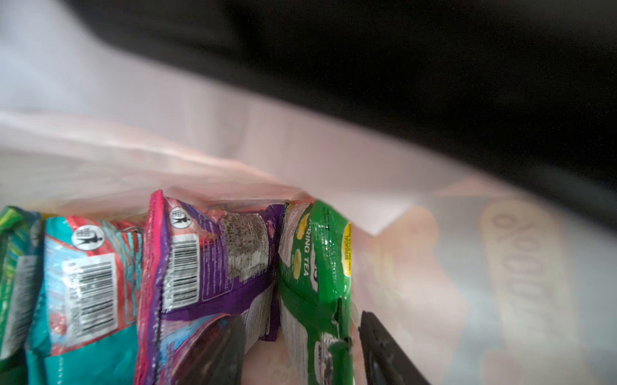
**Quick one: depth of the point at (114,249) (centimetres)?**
10.8

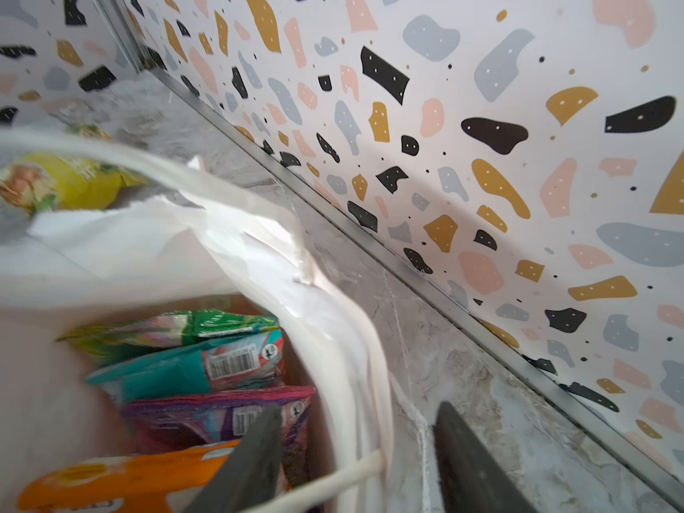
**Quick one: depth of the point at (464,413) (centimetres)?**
31.3

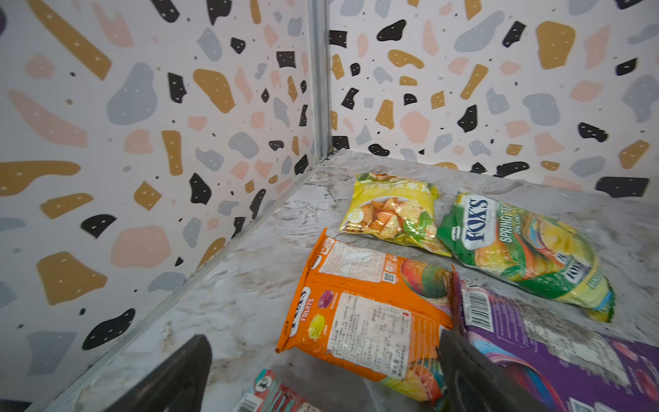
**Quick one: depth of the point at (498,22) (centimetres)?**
32.6

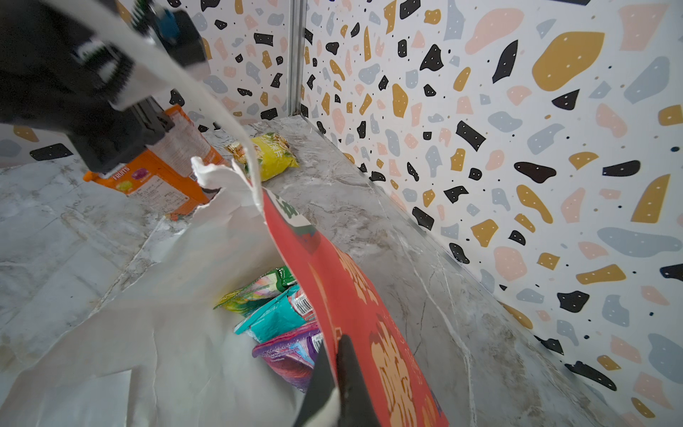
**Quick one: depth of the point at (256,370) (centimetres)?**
29.0

